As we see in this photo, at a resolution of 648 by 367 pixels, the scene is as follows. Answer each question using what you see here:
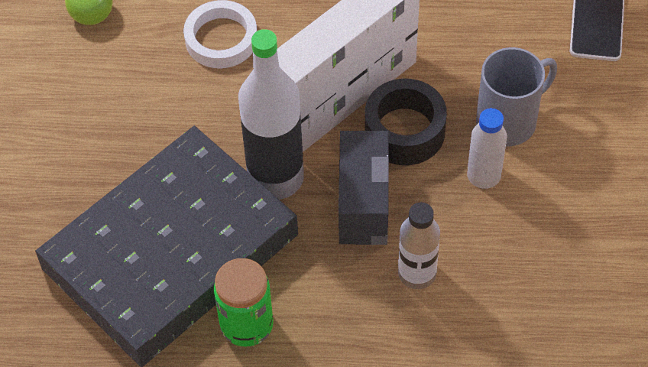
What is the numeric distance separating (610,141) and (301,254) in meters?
0.45

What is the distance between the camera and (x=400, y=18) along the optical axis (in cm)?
202.3

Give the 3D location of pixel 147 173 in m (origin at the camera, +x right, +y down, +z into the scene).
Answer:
(-0.231, -0.014, 1.997)

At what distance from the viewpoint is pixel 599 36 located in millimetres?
2155

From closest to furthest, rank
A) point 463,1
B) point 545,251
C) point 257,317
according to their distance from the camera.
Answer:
point 257,317
point 545,251
point 463,1

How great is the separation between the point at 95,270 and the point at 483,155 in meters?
0.52

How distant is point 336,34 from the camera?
6.455ft

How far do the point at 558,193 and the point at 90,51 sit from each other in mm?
690

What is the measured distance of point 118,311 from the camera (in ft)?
6.20

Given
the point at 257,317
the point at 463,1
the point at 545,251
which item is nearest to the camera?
the point at 257,317

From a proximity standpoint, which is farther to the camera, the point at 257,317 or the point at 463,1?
the point at 463,1

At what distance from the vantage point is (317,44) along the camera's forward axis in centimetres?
196.0

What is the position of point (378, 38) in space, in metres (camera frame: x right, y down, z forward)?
(0.072, -0.191, 2.015)

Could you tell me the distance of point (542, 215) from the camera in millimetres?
2011

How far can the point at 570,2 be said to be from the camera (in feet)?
7.21

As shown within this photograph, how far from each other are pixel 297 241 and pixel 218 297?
0.19 meters

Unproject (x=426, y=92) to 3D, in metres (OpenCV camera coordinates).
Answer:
(0.138, -0.124, 2.061)

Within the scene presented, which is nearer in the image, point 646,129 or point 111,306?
point 111,306

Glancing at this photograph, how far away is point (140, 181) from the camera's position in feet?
6.53

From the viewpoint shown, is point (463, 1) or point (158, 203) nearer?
point (158, 203)

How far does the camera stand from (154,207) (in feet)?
6.46

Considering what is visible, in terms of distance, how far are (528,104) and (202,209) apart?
447 millimetres

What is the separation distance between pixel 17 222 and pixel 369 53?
0.52 m
